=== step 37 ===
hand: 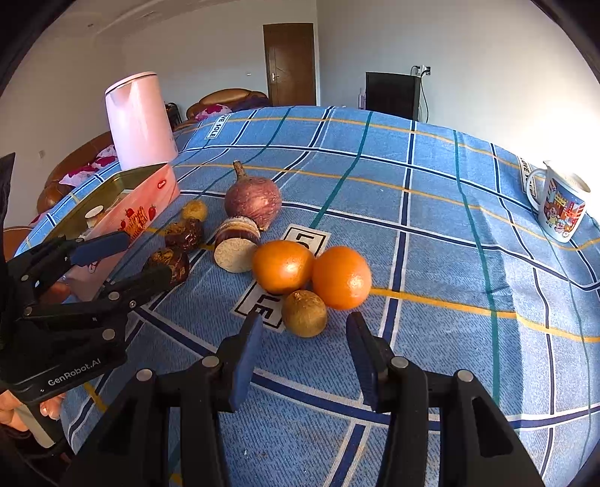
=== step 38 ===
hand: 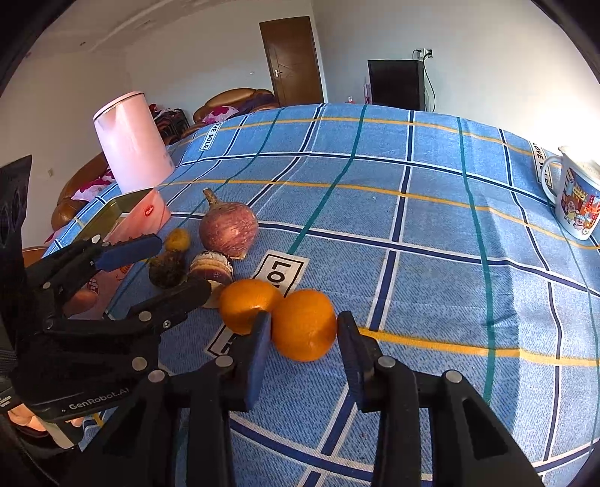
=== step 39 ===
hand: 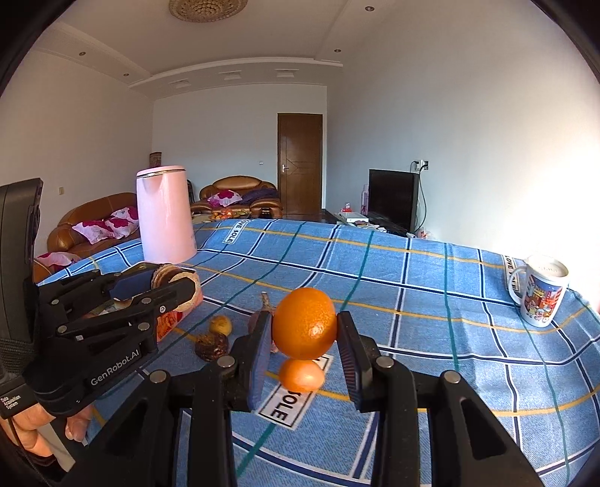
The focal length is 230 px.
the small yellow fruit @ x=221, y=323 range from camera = 25.1 centimeters
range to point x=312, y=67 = 293.2 centimeters
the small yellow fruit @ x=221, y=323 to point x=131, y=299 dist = 12.3 centimeters
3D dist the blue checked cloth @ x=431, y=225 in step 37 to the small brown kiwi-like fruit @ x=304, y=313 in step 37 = 16.1 centimeters
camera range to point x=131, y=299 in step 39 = 14.3 centimeters
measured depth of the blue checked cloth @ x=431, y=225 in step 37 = 19.8 centimeters
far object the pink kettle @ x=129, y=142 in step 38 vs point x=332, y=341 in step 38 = the pink kettle @ x=129, y=142 in step 38
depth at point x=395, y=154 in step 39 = 190.0 centimeters
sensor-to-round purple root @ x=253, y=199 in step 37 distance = 17.7 centimeters
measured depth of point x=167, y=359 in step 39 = 21.0 centimeters
